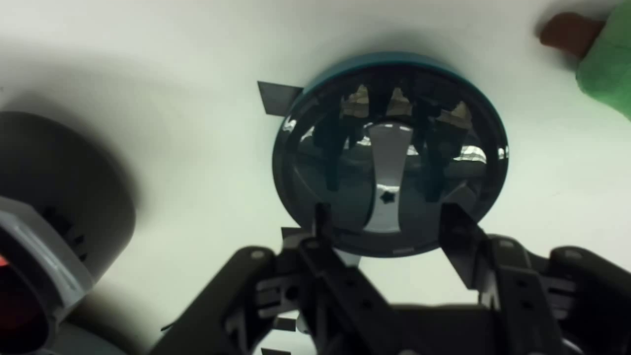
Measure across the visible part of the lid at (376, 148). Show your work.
Actual span ≈ 11.1 cm
Edges: (294, 100), (486, 213)
Span in pixels = √((486 - 294)² + (213 - 100)²) = 223 px
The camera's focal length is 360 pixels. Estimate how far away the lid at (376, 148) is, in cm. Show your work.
Depth = focal length · actual span / span in pixels = 360 · 11.1 / 223 = 17.9 cm
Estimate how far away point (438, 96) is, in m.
0.155
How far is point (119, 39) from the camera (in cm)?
18.2
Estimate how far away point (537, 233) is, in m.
0.228
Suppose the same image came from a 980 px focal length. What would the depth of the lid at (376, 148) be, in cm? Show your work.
Depth = focal length · actual span / span in pixels = 980 · 11.1 / 223 = 48.8 cm
